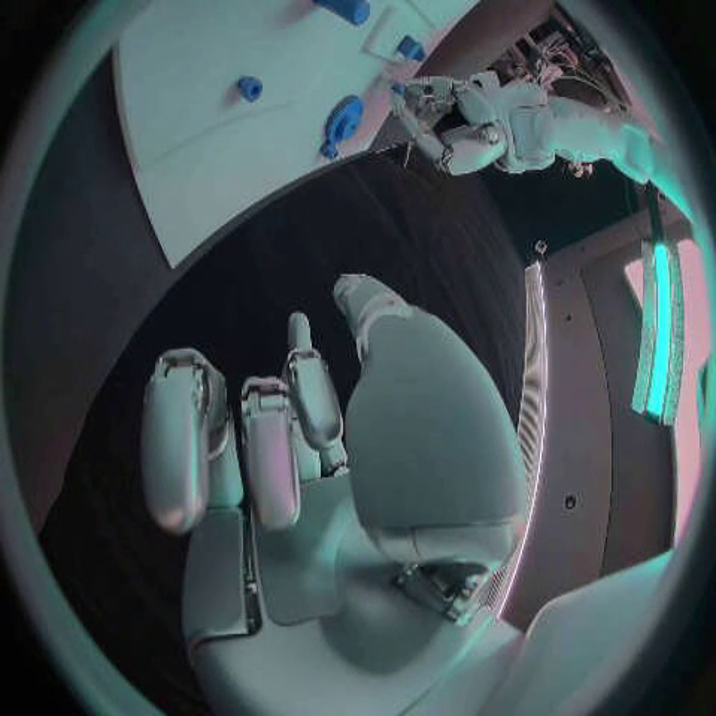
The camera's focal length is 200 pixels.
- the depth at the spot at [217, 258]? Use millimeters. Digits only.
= 211
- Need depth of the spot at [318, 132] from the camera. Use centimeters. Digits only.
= 18.9
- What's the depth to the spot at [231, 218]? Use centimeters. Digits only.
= 19.6
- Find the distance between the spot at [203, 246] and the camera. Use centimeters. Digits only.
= 18.5
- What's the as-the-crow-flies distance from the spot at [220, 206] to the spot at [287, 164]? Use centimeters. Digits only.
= 9.6
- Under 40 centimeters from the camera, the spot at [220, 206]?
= yes
